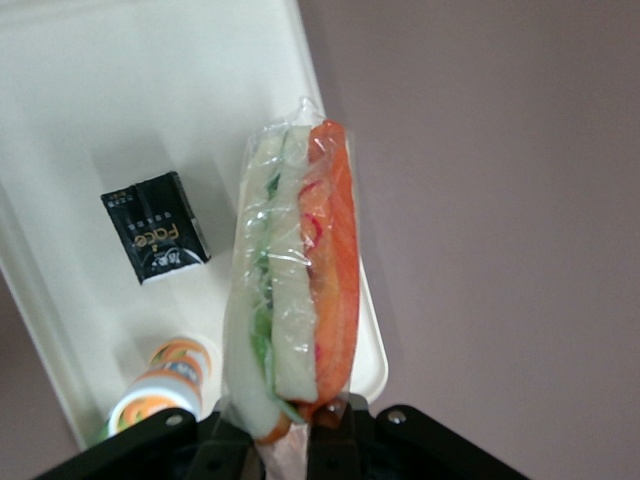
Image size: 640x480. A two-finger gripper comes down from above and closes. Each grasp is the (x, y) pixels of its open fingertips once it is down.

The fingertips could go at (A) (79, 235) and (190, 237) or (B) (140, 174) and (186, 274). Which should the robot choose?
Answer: B

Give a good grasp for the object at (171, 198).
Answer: [[117, 242], [209, 209]]

